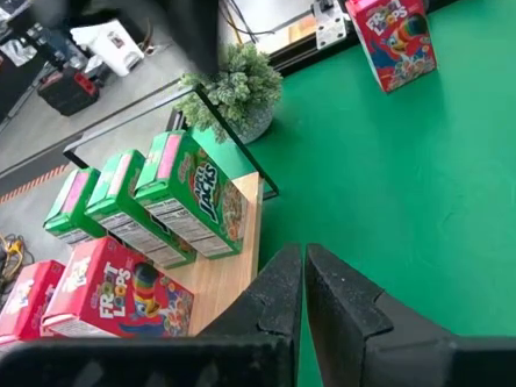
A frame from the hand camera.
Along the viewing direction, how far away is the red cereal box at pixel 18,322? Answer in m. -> 0.299 m
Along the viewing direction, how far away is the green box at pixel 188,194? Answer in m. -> 0.339 m
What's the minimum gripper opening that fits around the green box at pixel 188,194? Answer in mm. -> 80 mm
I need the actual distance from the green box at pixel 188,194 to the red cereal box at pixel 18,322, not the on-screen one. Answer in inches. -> 6.7 in
